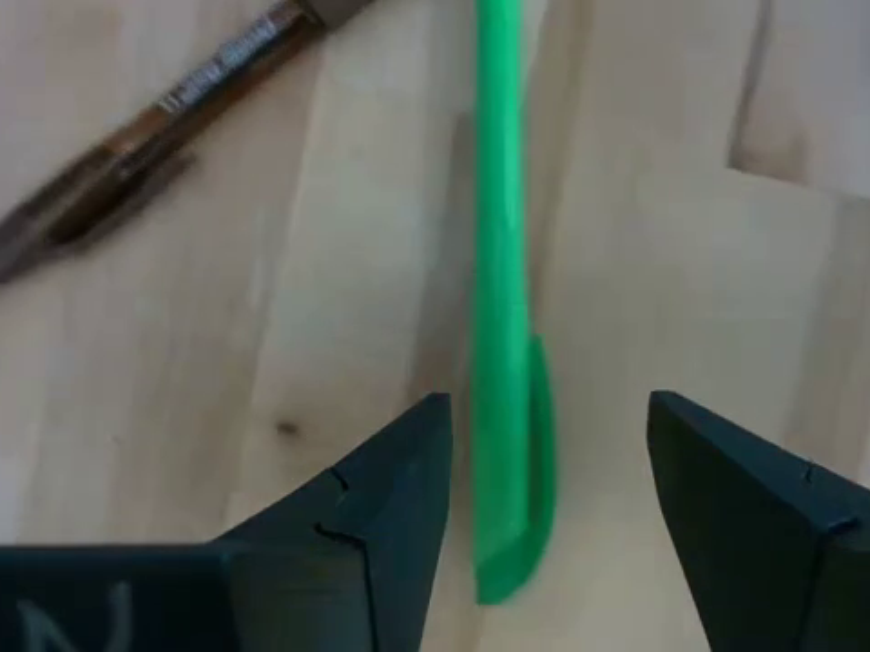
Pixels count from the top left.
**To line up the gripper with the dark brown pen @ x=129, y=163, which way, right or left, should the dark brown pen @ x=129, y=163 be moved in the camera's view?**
right

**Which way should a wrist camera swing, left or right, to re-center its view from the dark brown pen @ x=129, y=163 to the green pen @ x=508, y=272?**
right

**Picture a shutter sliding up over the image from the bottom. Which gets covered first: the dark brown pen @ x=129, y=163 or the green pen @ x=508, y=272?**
the green pen

